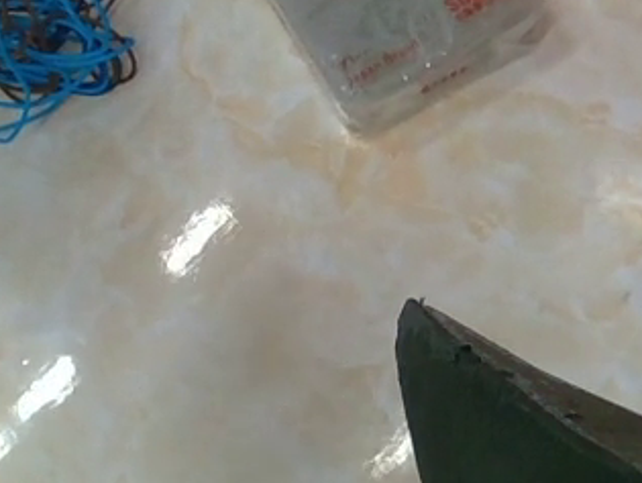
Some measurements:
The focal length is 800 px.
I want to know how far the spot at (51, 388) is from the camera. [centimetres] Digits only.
27.0
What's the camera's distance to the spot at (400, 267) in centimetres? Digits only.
26.3
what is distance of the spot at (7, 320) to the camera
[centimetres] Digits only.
27.9
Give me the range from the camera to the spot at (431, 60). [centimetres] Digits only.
24.9
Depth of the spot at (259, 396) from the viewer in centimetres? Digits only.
25.9
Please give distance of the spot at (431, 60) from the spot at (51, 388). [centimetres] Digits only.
16.7
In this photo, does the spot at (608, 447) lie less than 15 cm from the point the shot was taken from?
Yep.
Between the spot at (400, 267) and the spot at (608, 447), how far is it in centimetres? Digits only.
17.2
